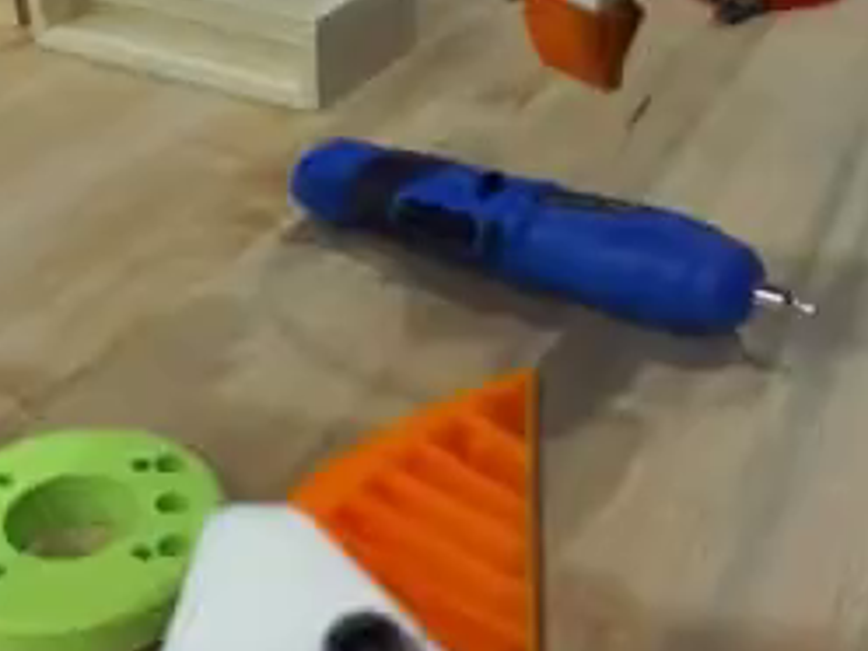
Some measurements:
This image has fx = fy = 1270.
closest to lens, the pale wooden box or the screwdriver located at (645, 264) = screwdriver
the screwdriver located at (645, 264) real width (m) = 0.041
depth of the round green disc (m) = 0.389
